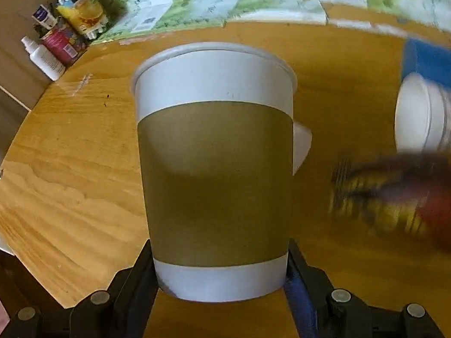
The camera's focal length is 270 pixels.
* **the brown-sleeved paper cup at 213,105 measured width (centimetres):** 5.6
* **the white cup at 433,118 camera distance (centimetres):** 14.1
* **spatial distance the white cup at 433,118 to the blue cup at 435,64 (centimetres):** 7.4
